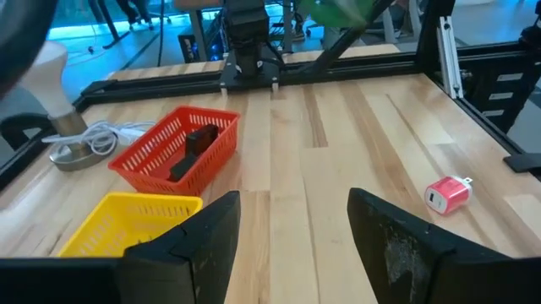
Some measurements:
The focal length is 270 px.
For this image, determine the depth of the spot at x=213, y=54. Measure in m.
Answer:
2.127 m
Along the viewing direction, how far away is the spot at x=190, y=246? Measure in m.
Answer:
0.062 m
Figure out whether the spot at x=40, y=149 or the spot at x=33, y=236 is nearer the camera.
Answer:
the spot at x=33, y=236
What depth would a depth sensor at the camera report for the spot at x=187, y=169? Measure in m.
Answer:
0.323 m
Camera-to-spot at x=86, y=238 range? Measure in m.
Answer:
0.263 m
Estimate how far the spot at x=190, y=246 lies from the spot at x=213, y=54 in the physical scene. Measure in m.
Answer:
2.259 m
